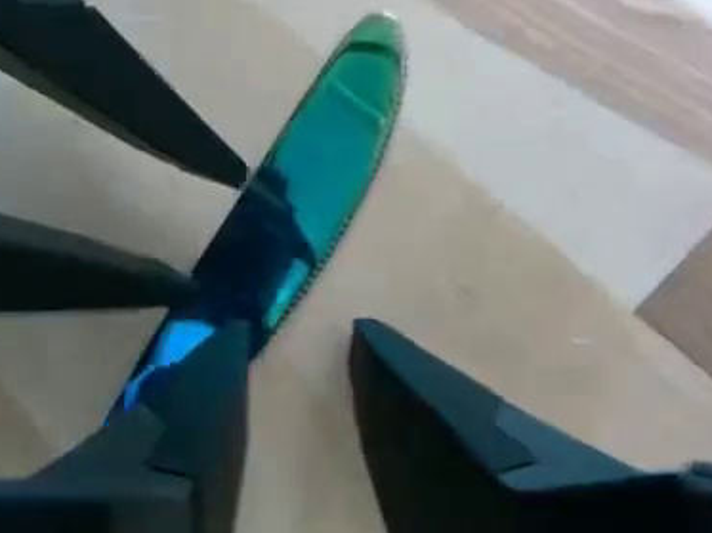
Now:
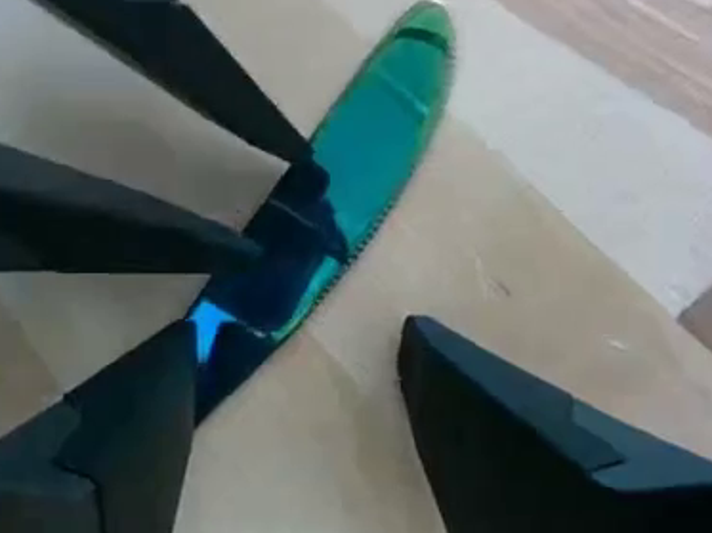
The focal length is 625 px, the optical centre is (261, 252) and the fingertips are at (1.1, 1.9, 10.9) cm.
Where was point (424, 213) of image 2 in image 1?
[385, 218]
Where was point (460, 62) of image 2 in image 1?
[412, 72]
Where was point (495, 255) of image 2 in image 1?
[453, 258]
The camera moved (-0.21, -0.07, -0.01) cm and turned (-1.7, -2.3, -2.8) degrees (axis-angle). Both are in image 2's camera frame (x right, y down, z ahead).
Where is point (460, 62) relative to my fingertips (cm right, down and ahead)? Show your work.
Same point in image 1: (412, 72)
Lens distortion: small, but the shift is too small to rely on once the turn is undone
Depth ≈ 11.7 cm
Right of the camera = (x − centre x) × depth / focal length = (460 − 261) × 11.7 / 625 = 3.7 cm
Down from the camera = (y − centre y) × depth / focal length = (62 − 252) × 11.7 / 625 = -3.6 cm
From the fingertips = (right, down, depth) − fingertips = (3.7, -3.6, 11.7) − (1.1, 1.9, 10.9) = (2.6, -5.5, 0.8) cm
Between the fingers? no
